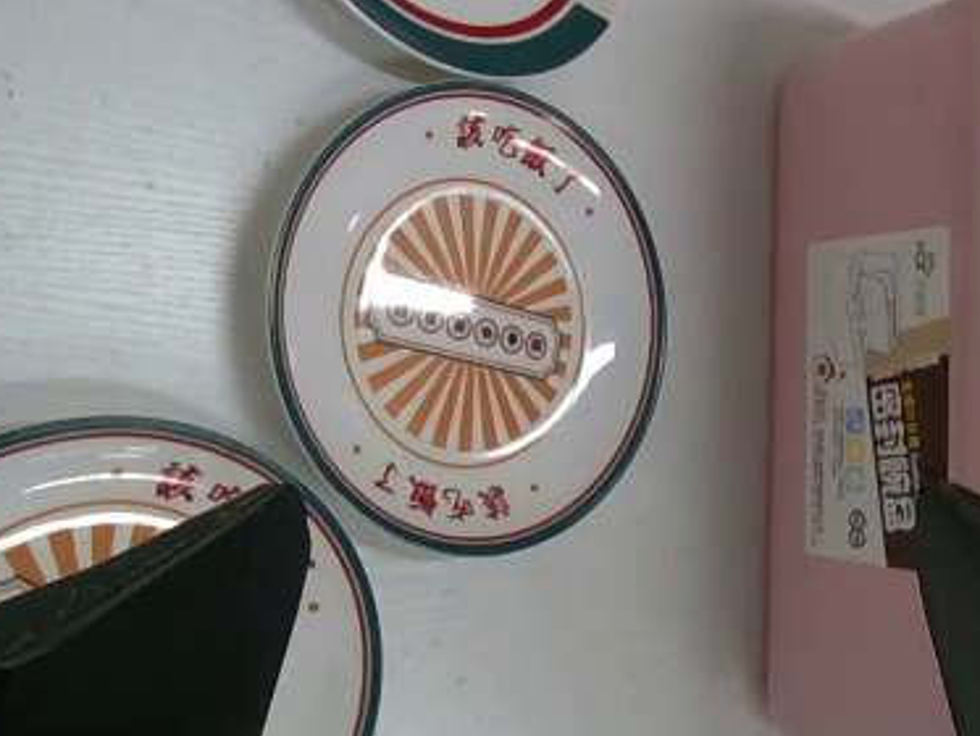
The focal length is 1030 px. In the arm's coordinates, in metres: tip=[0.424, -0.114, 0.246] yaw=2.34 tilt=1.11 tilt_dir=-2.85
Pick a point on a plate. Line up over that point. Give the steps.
Plate: at (463, 298)
Spot straight below the gripper: (134, 464)
Error right in the image ≈ 0.119 m
Error up in the image ≈ 0.060 m
Image right, in the arm's axes = (cos(yaw), sin(yaw)) = (cos(2.34), sin(2.34)) = (-0.696, 0.718)
Image up, in the arm's axes = (-sin(yaw), cos(yaw)) = (-0.718, -0.696)
Move = error right × image right + error up × image up = 0.119 × (-0.696, 0.718) + 0.060 × (-0.718, -0.696) = (-0.126, 0.044) m
New position = tip + move = (0.424, -0.114) + (-0.126, 0.044) = (0.298, -0.070) m
Length of the move = √((-0.126)² + 0.044²) = 0.133 m
Lined up to begin with (within 0.02 m)? 0.133 ≥ 0.02, so no
